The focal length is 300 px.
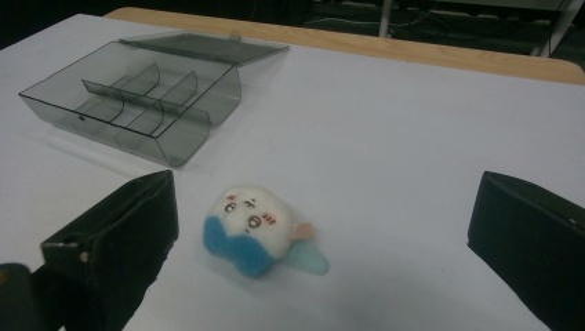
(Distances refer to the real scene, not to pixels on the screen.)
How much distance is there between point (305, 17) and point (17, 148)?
207.0 cm

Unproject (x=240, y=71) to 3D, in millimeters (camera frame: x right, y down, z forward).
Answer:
(-66, -121, 384)

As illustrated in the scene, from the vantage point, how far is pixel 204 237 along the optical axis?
202mm

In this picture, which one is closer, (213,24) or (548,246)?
(548,246)

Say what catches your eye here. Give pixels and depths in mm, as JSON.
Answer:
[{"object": "toy", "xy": [255, 231], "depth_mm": 190}]

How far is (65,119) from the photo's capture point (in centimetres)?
28.8

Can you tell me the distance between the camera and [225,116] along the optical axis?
0.317 meters

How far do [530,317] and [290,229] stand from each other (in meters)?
0.152

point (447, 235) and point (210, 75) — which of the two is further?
point (210, 75)

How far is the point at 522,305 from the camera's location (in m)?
0.181

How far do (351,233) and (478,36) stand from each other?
200.9 centimetres

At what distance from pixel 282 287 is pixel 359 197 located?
0.093m

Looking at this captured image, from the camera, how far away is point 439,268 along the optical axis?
0.199 m

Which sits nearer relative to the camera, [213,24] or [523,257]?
[523,257]

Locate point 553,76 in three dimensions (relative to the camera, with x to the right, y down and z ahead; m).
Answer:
(0.327, -0.111, 0.372)

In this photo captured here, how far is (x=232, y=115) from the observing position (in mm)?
323

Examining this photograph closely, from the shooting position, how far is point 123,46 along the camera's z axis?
0.363 meters

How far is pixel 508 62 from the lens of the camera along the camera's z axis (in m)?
0.398
